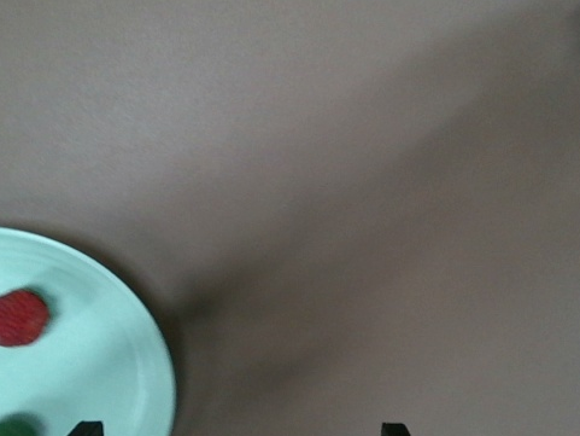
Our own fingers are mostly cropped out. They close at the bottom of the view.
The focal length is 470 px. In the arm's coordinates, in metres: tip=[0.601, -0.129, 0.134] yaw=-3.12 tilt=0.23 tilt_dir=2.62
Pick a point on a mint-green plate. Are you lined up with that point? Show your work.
Mint-green plate: at (99, 361)
Where the gripper would land: (214, 308)
Offset right in the picture ≈ -0.072 m
Offset up in the picture ≈ -0.025 m
Picture right, in the arm's axes = (cos(yaw), sin(yaw)) = (cos(-3.12), sin(-3.12)) = (-1.000, -0.022)
Picture up, in the arm's axes = (-sin(yaw), cos(yaw)) = (0.022, -1.000)
Move = offset right × picture right + offset up × picture up = -0.072 × (-1.000, -0.022) + (-0.025) × (0.022, -1.000) = (0.071, 0.027) m
Goal = tip + move = (0.601, -0.129) + (0.071, 0.027) = (0.672, -0.102) m
Distance to move = √(0.071² + 0.027²) = 0.076 m
Lined up (within 0.02 m)? 0.076 ≥ 0.02, so no
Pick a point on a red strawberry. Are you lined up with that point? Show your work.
Red strawberry: at (17, 317)
Where the gripper would land: (214, 308)
Offset right in the picture ≈ -0.107 m
Offset up in the picture ≈ 0.014 m
Picture right, in the arm's axes = (cos(yaw), sin(yaw)) = (cos(-3.12), sin(-3.12)) = (-1.000, -0.022)
Picture up, in the arm's axes = (-sin(yaw), cos(yaw)) = (0.022, -1.000)
Move = offset right × picture right + offset up × picture up = -0.107 × (-1.000, -0.022) + 0.014 × (0.022, -1.000) = (0.107, -0.012) m
Goal = tip + move = (0.601, -0.129) + (0.107, -0.012) = (0.708, -0.141) m
Distance to move = √(0.107² + (-0.012)²) = 0.108 m
Lined up (within 0.02 m)? 0.108 ≥ 0.02, so no
